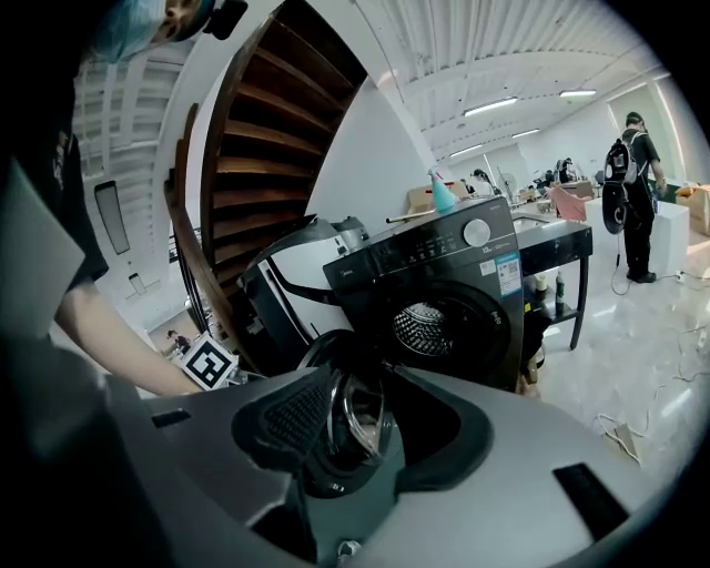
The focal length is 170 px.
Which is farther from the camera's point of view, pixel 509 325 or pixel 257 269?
pixel 257 269

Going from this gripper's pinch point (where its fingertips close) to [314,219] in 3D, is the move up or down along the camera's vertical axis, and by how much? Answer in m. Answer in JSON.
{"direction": "up", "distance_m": 0.464}

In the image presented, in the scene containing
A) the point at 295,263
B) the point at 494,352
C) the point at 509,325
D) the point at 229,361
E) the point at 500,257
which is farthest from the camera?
the point at 295,263

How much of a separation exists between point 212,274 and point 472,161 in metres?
7.149

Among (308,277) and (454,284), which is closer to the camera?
(454,284)

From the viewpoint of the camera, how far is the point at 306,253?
81.6 centimetres

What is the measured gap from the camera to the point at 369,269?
506mm

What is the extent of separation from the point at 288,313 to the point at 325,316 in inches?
8.84

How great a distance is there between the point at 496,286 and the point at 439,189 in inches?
18.86

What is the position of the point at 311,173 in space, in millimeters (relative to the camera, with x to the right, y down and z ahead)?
(-548, -1337, 1742)

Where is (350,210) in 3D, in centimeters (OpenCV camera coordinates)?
(-8.4, -88.8, 187.0)

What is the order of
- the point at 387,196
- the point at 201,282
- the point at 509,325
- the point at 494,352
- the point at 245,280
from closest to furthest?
the point at 509,325 → the point at 494,352 → the point at 245,280 → the point at 201,282 → the point at 387,196

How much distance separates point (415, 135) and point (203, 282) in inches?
106.93

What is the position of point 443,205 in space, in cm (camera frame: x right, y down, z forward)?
(36.4, -33.8, 62.5)

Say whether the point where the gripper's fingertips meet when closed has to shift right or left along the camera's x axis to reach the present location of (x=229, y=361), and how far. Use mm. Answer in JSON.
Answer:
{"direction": "left", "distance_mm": 186}

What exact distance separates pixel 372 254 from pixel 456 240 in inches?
9.15

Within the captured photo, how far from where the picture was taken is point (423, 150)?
5.228 ft

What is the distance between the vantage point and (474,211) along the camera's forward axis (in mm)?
335

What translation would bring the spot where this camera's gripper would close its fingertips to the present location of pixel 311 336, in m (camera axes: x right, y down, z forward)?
(-0.261, 0.245, 0.827)

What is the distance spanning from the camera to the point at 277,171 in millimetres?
1310

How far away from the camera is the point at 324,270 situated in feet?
1.971

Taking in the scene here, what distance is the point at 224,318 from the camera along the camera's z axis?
1310mm

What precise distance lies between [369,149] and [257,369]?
2579mm

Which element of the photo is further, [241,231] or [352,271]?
[241,231]

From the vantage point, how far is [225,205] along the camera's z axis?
1.056 metres

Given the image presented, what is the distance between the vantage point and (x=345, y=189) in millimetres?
1768

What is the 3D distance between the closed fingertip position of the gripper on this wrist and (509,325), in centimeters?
55.0
